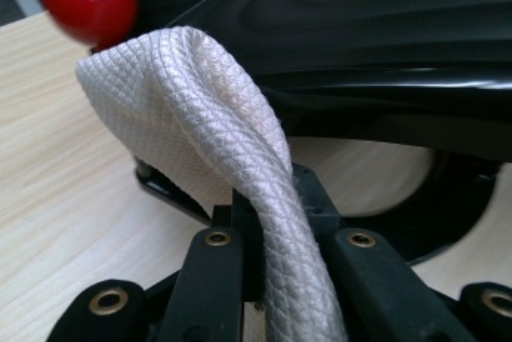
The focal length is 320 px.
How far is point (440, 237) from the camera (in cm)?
22.3
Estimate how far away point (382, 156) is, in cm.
26.4
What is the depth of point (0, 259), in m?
0.20
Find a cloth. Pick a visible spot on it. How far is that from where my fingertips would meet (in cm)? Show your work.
Where the fingertips would meet: at (271, 194), depth: about 11.4 cm
Cloth: at (212, 113), depth: about 8.0 cm
Forward = object depth - fingertip depth = 8.0 - 11.4 = -3.4 cm
Right of the fingertips: about -1.7 cm
Down from the fingertips: about -2.2 cm
Straight-line distance = sqrt(forward^2 + right^2 + down^2) = sqrt((-3.4)^2 + (-1.7)^2 + (-2.2)^2) = 4.4 cm
